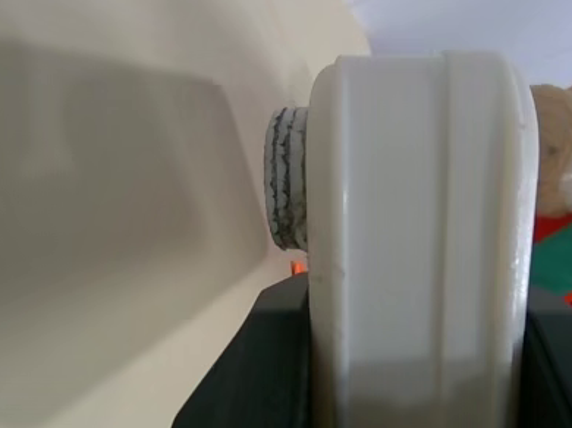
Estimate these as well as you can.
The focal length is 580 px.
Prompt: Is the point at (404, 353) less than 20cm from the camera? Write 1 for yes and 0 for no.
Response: 1

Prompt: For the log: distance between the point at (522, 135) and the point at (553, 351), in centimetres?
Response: The distance separating the point at (522, 135) and the point at (553, 351) is roughly 2.6cm.

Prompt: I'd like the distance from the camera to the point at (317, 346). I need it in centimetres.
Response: From where the picture was taken, the point at (317, 346) is about 7.1cm away.

